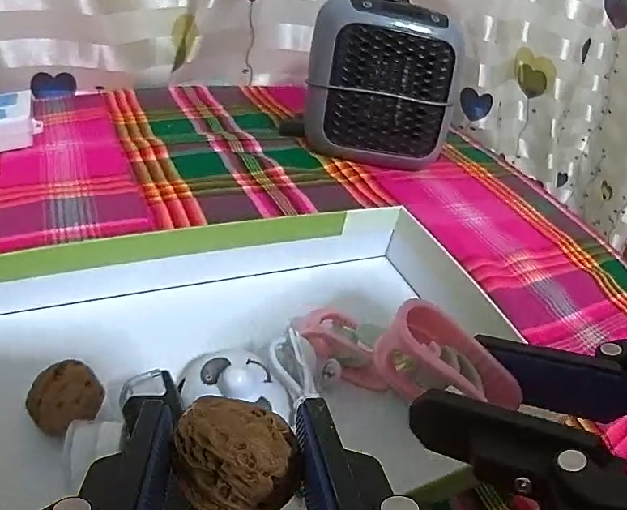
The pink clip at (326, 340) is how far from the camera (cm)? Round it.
Maybe 21 cm.
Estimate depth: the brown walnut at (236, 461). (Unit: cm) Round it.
10 cm, roughly.
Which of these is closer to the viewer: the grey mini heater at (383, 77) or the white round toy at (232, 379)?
It looks like the white round toy is nearer.
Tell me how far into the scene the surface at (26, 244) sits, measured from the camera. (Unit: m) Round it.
Around 0.25 m.
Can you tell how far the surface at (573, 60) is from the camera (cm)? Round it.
Somewhere near 63 cm.
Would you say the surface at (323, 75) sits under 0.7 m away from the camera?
Yes.
